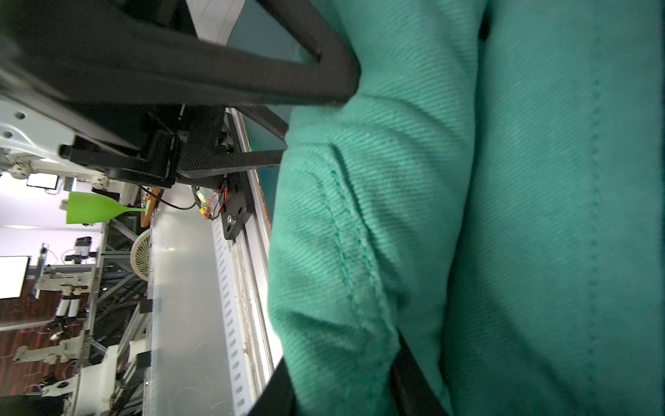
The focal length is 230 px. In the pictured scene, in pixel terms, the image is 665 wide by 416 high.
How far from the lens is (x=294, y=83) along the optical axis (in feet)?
0.219

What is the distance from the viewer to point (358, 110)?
7.1cm

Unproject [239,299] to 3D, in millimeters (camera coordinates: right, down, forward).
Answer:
(-113, 105, 277)

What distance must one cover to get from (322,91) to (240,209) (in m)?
0.252

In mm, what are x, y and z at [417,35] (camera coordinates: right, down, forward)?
(24, -46, 67)

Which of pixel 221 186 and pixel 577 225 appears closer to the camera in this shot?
pixel 577 225

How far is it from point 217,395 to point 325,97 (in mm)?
351

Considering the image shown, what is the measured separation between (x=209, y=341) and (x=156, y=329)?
11.98 inches

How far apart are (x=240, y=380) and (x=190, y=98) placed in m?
0.284

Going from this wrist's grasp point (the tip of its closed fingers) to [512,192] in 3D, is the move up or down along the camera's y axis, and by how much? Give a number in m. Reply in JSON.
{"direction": "up", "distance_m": 0.055}

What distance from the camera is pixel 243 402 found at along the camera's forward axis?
0.795ft

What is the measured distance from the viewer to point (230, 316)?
289mm

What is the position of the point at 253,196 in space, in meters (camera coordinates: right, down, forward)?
(-0.102, -0.010, 0.291)

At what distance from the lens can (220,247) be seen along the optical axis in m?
0.336

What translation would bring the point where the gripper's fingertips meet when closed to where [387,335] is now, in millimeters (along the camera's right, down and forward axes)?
(16, -14, -24)

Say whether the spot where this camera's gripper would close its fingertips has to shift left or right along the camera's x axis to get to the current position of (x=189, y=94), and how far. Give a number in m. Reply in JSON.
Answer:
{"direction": "left", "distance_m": 0.040}

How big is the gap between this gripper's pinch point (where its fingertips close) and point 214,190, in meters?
0.309

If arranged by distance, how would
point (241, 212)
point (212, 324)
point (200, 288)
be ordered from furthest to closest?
point (200, 288) > point (212, 324) > point (241, 212)

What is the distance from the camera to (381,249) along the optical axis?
0.238ft

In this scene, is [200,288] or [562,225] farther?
[200,288]

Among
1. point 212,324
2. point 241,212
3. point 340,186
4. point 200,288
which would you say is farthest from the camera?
point 200,288

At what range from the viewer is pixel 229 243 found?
1.042 feet

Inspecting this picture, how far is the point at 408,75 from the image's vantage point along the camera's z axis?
0.069 metres

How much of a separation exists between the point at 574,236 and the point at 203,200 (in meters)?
0.430

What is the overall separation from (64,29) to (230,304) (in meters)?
0.294

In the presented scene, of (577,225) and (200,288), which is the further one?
(200,288)

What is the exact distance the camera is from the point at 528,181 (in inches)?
3.15
